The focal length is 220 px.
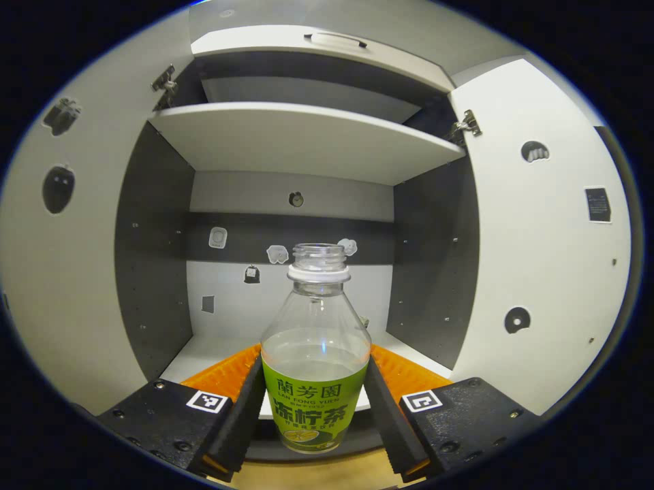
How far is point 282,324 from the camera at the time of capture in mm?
106

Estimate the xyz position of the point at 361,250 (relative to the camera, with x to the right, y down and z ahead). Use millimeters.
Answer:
(80, 13, 501)

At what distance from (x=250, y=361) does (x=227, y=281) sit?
349 mm

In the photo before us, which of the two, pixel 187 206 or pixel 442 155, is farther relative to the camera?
pixel 187 206

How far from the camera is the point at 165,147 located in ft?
0.793

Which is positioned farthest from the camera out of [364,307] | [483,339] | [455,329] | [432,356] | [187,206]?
[364,307]

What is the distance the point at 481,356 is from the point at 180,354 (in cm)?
51.5

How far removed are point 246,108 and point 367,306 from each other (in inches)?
20.13

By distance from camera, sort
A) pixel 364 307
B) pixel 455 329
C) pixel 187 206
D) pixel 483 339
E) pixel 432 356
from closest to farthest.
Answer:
1. pixel 483 339
2. pixel 455 329
3. pixel 432 356
4. pixel 187 206
5. pixel 364 307

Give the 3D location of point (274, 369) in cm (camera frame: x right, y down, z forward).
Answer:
(-2.6, 7.1, 9.1)

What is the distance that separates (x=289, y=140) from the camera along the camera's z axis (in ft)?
0.995

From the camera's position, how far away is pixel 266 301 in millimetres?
441

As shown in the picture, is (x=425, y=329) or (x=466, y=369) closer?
(x=466, y=369)

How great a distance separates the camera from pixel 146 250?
0.230 meters

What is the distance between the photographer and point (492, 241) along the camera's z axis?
0.237 m

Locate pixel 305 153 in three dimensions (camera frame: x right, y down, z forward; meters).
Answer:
(-0.036, -0.185, 0.355)

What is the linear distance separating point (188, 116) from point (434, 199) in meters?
0.442

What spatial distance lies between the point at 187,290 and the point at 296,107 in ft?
1.447

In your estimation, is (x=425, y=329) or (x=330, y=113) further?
(x=425, y=329)

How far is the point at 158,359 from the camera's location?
0.214 metres

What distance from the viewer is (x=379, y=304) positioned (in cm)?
51.7

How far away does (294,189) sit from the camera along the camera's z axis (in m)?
0.461

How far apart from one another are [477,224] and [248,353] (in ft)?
1.112
